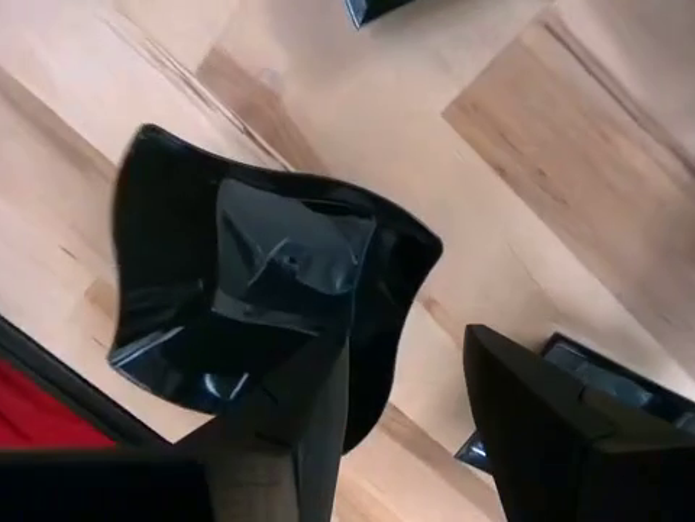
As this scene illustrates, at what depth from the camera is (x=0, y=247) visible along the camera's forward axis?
0.188 meters

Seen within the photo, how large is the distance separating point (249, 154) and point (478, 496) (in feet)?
0.539

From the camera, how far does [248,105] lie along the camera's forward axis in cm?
14.8

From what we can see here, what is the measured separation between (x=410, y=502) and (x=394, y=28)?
0.185 meters

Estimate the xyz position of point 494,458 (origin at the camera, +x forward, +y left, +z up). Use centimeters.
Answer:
(8.6, -2.7, -3.7)

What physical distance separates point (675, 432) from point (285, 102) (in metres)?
0.128

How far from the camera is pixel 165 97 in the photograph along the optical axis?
0.152m

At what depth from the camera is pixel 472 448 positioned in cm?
16.6

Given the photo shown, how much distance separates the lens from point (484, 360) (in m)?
0.088

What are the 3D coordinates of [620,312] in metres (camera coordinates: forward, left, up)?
(0.151, -0.091, -0.017)

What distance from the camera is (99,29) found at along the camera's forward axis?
147 mm

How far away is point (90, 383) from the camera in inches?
8.29

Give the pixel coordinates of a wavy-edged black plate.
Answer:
[243,290]

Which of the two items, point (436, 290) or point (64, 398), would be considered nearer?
point (436, 290)

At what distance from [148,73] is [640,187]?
0.510 feet

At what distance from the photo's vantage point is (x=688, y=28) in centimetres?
11.9

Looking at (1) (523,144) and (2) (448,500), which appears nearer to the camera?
(1) (523,144)
